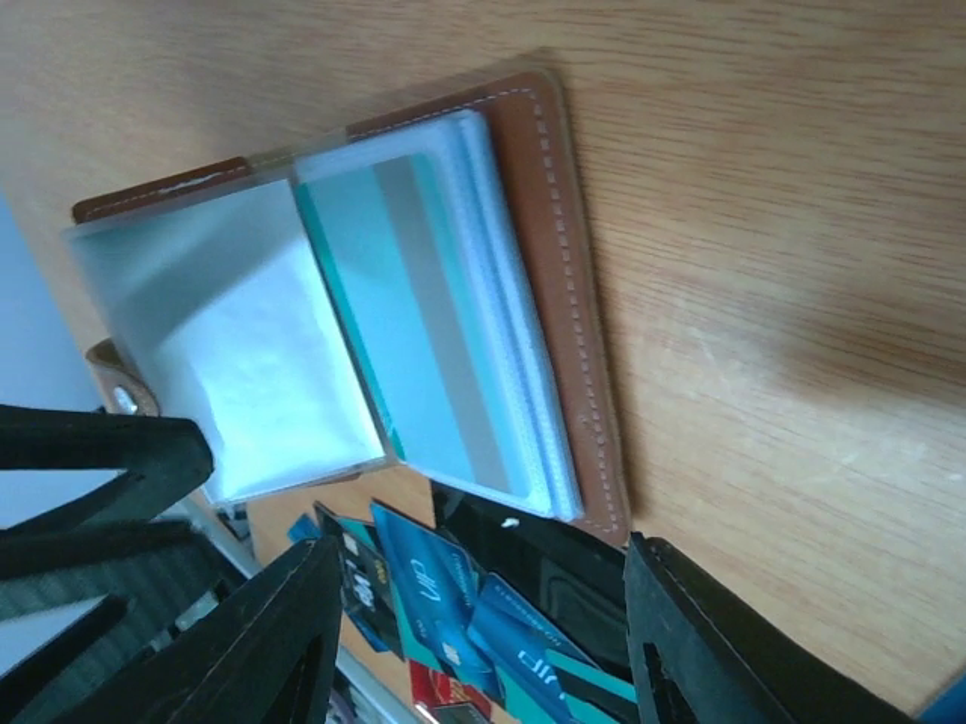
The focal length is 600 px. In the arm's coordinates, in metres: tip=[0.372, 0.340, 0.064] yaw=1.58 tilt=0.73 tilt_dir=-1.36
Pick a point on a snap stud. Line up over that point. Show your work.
Snap stud: at (129, 400)
Spot straight below the gripper: (638, 418)
Offset right in the picture ≈ -0.140 m
Offset up in the picture ≈ -0.032 m (as if seen from straight overhead; perspective puts the point's pixel above the landing spot)
Picture right, in the arm's axes = (cos(yaw), sin(yaw)) = (cos(1.58), sin(1.58)) = (-0.009, 1.000)
Picture up, in the arm's axes = (-sin(yaw), cos(yaw)) = (-1.000, -0.009)
Move = offset right × picture right + offset up × picture up = -0.140 × (-0.009, 1.000) + (-0.032) × (-1.000, -0.009) = (0.033, -0.140) m
New position = tip + move = (0.372, 0.340) + (0.033, -0.140) = (0.405, 0.200) m
Distance to move = √(0.033² + (-0.140)²) = 0.144 m
Lined up before moving (within 0.02 m)? 0.144 ≥ 0.02, so no
